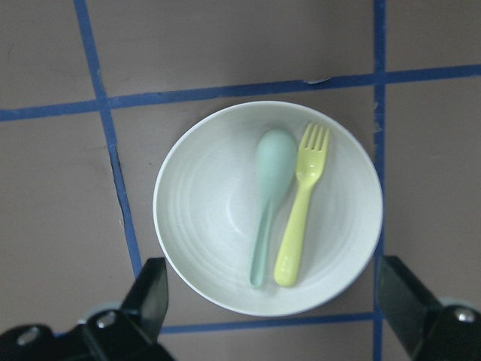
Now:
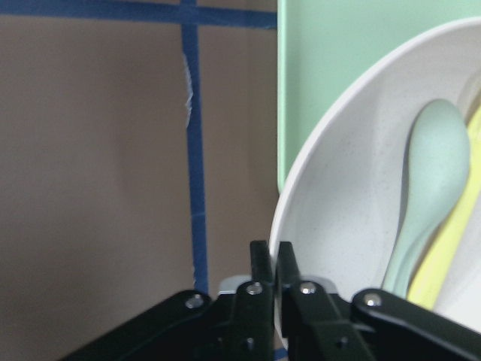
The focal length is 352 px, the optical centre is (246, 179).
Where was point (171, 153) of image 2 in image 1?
out of view
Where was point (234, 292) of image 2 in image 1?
on the gripper
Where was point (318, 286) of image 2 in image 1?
on the gripper
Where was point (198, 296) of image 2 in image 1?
on the gripper
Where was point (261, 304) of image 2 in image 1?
on the gripper
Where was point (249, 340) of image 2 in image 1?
on the gripper
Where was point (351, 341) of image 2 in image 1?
on the gripper
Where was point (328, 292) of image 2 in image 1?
on the gripper
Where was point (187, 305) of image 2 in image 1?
on the gripper
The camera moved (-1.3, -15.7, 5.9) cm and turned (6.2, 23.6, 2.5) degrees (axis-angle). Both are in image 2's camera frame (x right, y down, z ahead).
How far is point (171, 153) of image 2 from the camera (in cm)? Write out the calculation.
Match in image 1: out of view, so can't triangulate
Estimated depth ≈ 22.2 cm
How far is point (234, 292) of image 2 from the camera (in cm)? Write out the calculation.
Match in image 1: it moves with the camera, so can't triangulate
Estimated depth ≈ 11.3 cm
